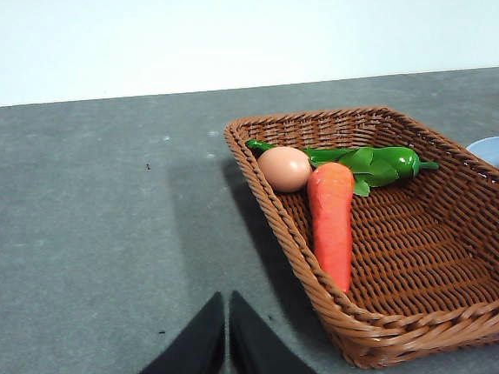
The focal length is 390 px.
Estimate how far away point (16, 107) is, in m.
0.669
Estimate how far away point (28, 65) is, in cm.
64.1
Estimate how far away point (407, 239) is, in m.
0.326
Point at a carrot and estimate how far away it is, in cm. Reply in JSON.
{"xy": [331, 180], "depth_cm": 33.3}
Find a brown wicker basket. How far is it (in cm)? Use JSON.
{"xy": [422, 297], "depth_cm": 27.2}
